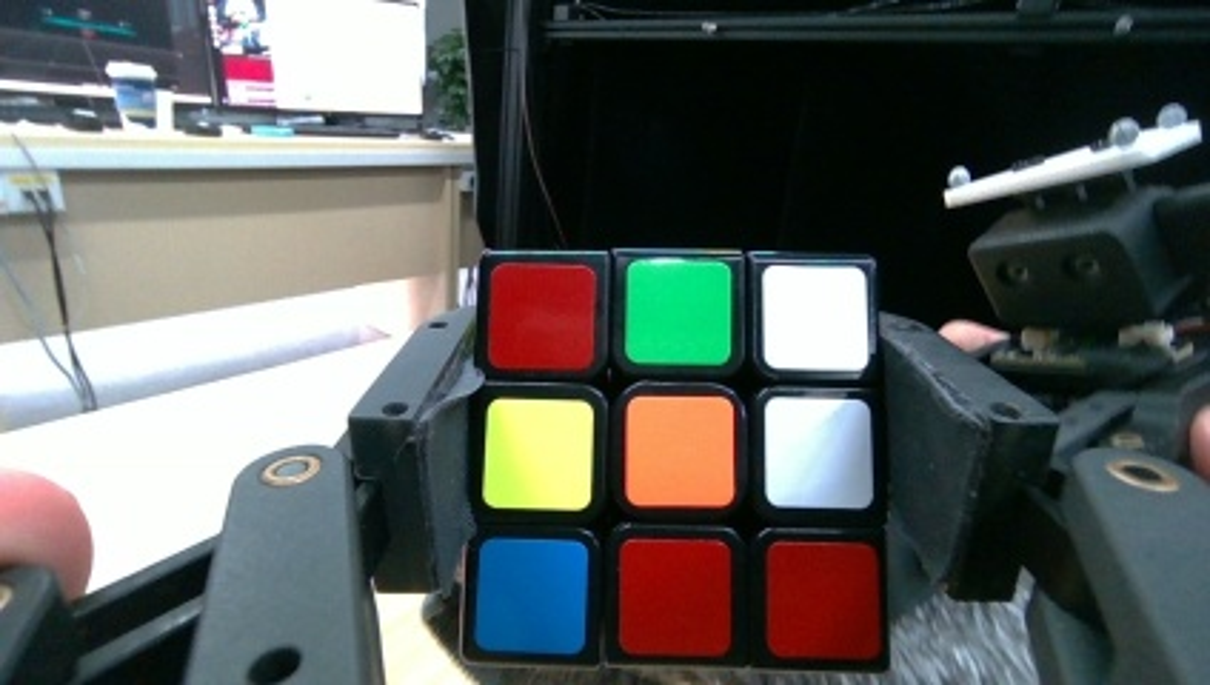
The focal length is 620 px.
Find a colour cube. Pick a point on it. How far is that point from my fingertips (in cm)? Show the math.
Where the fingertips would meet: at (657, 383), depth: about 11.4 cm
Colour cube: at (677, 478), depth: about 9.0 cm
Ahead = object depth - fingertip depth = 9.0 - 11.4 = -2.4 cm
Right of the fingertips: about 0.1 cm
Down from the fingertips: about 1.2 cm
Straight-line distance = sqrt(ahead^2 + right^2 + down^2) = sqrt((-2.4)^2 + 0.1^2 + 1.2^2) = 2.7 cm
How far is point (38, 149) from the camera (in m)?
1.185
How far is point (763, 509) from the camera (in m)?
0.090
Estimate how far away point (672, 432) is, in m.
0.091
